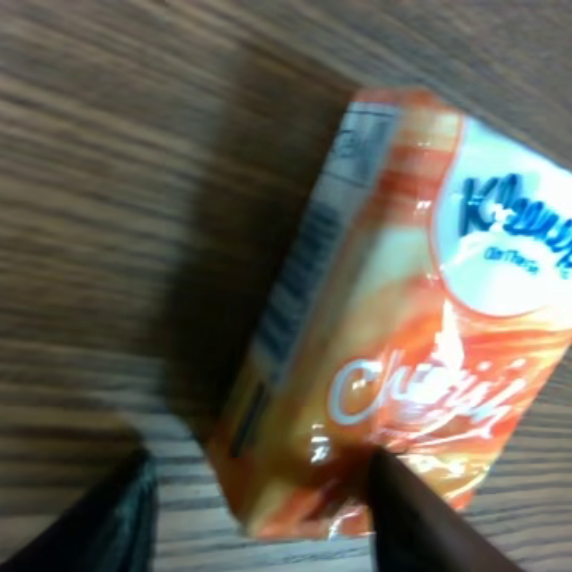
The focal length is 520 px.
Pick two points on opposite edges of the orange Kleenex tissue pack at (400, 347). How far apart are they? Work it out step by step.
Real size ≈ 4.9 cm
Edge pixels: (278, 278), (521, 416)
Size in the image = √((521 - 278)² + (416 - 278)²) = 279 px
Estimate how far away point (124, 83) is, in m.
0.073
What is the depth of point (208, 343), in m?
0.094
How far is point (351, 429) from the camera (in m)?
0.077
